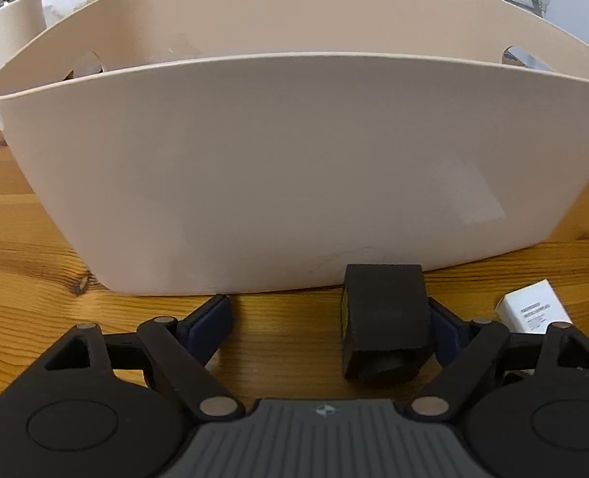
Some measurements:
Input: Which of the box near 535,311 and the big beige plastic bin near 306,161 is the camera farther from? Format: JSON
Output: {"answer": "box"}
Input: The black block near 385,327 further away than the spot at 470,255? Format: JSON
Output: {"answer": false}
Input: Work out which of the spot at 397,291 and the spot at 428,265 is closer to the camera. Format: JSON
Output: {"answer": "spot at 397,291"}
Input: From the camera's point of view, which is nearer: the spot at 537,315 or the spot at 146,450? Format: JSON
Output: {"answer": "spot at 146,450"}
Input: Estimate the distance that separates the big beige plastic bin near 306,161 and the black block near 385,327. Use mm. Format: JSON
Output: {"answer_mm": 64}
